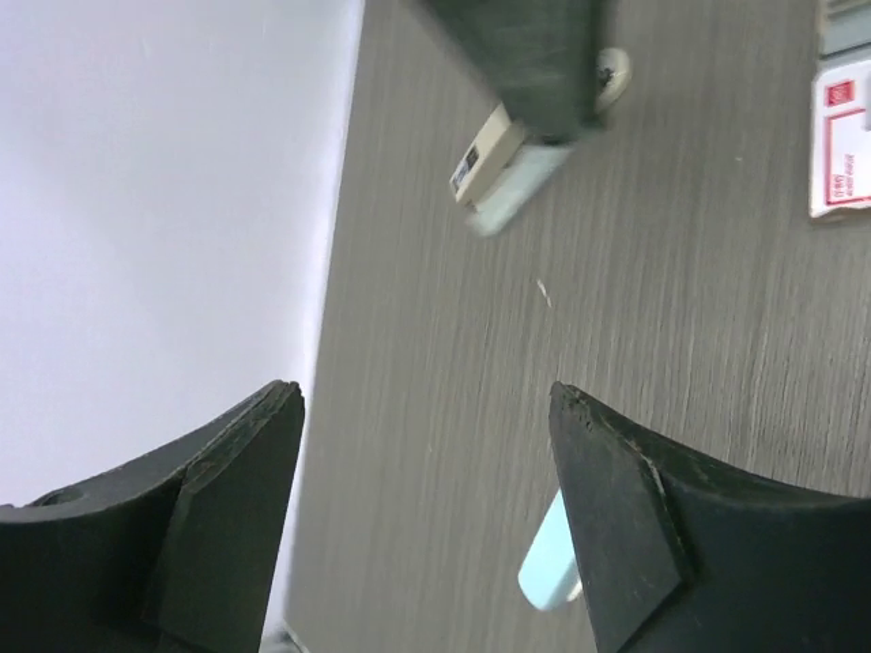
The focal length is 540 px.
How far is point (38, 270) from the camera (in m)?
0.48
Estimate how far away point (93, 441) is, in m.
0.53
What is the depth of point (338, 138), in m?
0.65
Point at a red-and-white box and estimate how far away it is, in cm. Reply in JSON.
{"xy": [841, 89], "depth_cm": 24.6}
